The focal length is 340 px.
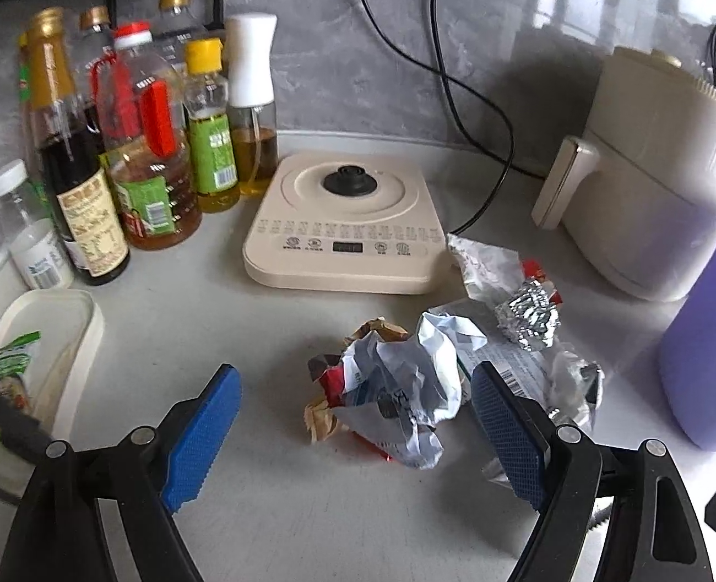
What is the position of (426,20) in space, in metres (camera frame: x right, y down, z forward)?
(0.080, -0.307, 0.288)

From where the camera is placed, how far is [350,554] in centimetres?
13.7

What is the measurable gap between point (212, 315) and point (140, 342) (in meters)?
0.063

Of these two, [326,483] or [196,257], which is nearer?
[326,483]

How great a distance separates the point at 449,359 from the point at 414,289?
0.124 meters

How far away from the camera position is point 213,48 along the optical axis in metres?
0.227

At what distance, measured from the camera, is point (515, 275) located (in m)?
0.273

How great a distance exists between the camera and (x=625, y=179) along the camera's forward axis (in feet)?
0.807

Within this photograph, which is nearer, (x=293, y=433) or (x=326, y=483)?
(x=326, y=483)

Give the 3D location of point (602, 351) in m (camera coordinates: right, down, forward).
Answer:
(0.219, 0.056, 0.241)

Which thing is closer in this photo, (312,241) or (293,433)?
(293,433)

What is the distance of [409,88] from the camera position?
352mm

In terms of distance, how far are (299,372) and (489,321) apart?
0.135 m

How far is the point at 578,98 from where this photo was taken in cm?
33.5

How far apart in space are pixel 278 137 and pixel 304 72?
91 millimetres

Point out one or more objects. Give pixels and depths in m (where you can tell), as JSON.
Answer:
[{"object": "foil ball", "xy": [529, 316], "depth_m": 0.192}, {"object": "creased white packet", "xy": [482, 266]}, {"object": "beige induction cooker", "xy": [350, 222], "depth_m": 0.293}]

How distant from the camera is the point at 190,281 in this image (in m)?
0.264

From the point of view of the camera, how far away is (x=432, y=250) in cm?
27.3
